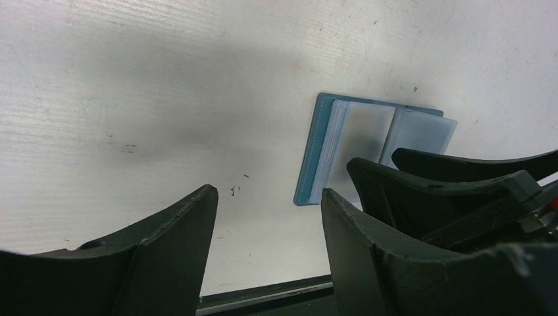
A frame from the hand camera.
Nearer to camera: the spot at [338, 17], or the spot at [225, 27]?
the spot at [225, 27]
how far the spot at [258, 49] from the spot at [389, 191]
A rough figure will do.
0.14 m
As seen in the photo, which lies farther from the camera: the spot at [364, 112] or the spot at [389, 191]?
the spot at [364, 112]
